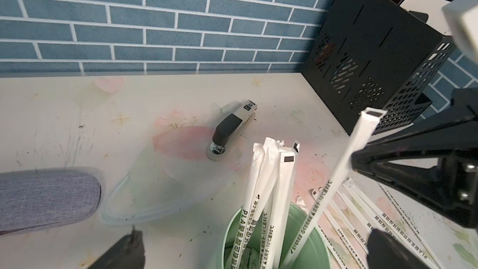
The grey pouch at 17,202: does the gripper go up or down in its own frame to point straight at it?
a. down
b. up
a
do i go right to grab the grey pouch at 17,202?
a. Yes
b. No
b
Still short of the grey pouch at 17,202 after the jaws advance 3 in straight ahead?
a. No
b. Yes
b
